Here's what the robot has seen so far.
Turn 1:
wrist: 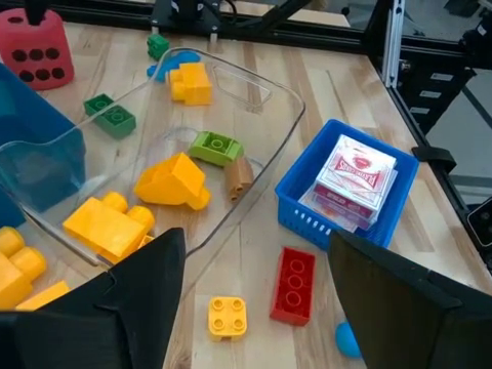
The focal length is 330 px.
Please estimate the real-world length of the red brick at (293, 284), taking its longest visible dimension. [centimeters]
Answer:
6.7
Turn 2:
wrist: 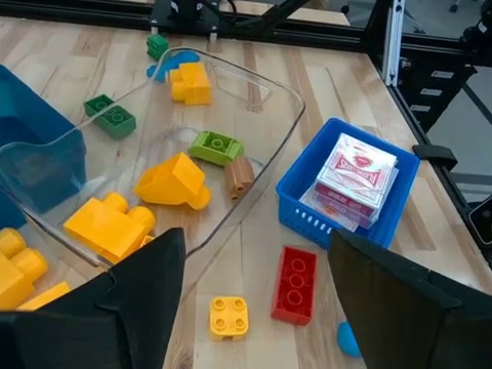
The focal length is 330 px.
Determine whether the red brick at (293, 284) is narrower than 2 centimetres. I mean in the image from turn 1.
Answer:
no
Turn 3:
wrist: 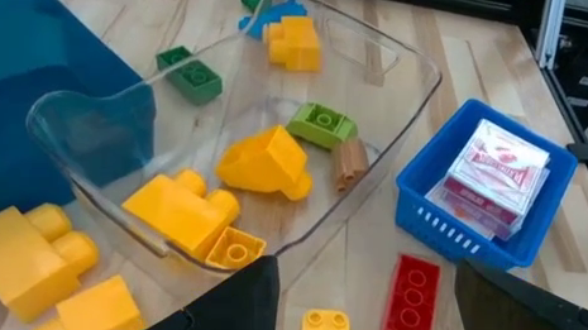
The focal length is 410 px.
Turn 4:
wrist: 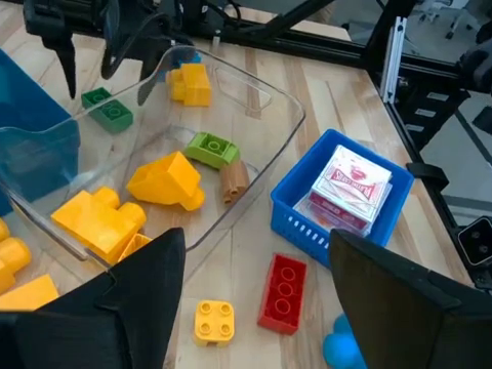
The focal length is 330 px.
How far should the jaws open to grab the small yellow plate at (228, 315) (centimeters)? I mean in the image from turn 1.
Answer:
3.2
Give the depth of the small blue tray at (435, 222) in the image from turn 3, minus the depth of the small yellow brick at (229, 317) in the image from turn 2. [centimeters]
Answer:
4.5
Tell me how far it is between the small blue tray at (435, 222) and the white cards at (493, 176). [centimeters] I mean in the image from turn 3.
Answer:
6.3
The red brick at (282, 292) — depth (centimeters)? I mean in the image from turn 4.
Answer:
30.5
